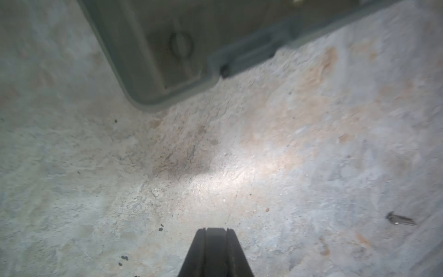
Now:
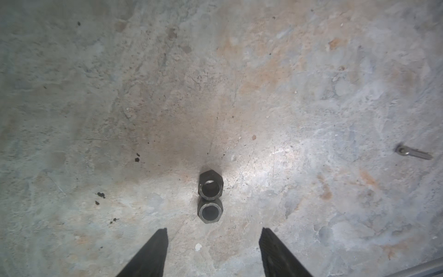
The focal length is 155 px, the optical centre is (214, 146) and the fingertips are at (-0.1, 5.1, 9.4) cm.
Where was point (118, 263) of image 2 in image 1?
out of view
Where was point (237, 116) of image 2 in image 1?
[255, 194]
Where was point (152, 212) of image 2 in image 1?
[170, 270]
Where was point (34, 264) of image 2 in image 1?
out of view
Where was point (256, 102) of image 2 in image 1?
[272, 183]
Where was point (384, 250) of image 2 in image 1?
out of view
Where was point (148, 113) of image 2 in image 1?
[174, 192]
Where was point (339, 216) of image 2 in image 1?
[334, 267]
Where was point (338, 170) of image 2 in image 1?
[337, 233]
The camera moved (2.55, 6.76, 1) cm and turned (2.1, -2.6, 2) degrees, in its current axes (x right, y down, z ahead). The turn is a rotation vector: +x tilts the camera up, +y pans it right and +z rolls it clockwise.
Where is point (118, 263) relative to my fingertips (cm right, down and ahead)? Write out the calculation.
Match in image 1: out of view, so can't triangulate
Depth ≈ 15.8 cm
Right of the camera ≈ -9.8 cm
Down from the camera ≈ 11.2 cm
Offset = (right, down, depth) − fingertips = (-9.8, 11.2, 15.8) − (-0.1, 5.1, 9.4) = (-9.7, 6.1, 6.4) cm
Between the fingers? no
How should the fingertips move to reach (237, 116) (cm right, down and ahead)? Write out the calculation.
Match in image 1: (255, 194)
Lens distortion: small
Corrected for the turn = (255, 194) rotated by (-2.1, 2.6, -2) degrees = (265, 199)
Shift in y = 199 − 116 = 83 px
Pixels from centre = 199 − 146 = 53 px
Depth = (focal length × move down − pixels from centre × move ahead) / shift = (155 × 6.76 − 53 × 1) / 83 = (1047.8 − 53) / 83 = 994.8 / 83 = 12.0 cm
Right of the camera = (x − centre x) × depth / focal length = (237 − 214) × 12.0 / 155 = 1.8 cm
Down from the camera = (y − centre y) × depth / focal length = (116 − 146) × 12.0 / 155 = -2.3 cm
Offset = (right, down, depth) − fingertips = (1.8, -2.3, 12.0) − (-0.1, 5.1, 9.4) = (1.9, -7.4, 2.6) cm
Between the fingers? no
